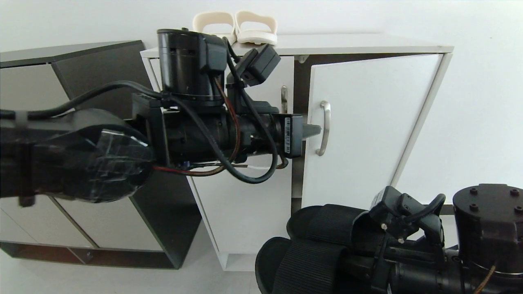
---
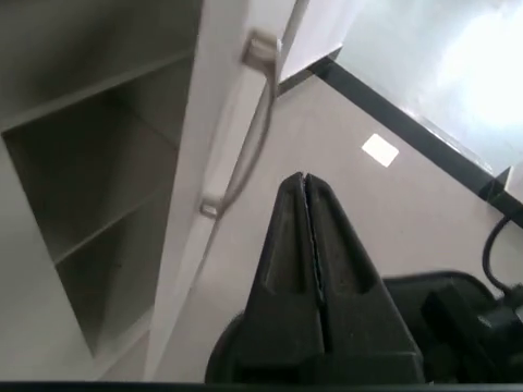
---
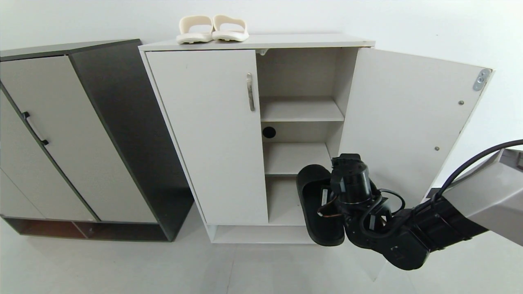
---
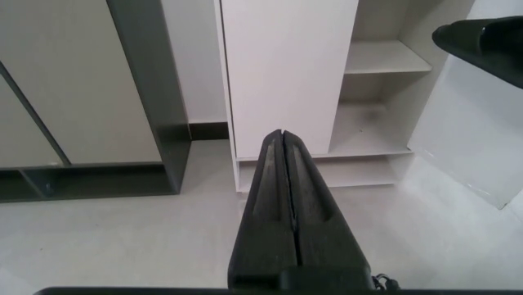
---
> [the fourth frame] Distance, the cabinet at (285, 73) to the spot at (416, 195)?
About 0.556 metres
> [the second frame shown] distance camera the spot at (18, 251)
About 0.244 metres
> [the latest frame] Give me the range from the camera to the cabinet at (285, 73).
About 0.573 metres
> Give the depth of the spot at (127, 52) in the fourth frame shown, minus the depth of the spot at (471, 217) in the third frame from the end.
-0.747 metres
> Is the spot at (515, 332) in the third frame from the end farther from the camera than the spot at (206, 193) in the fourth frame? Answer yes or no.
No
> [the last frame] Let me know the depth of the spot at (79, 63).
About 0.539 metres
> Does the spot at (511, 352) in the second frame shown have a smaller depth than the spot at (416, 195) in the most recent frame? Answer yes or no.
Yes
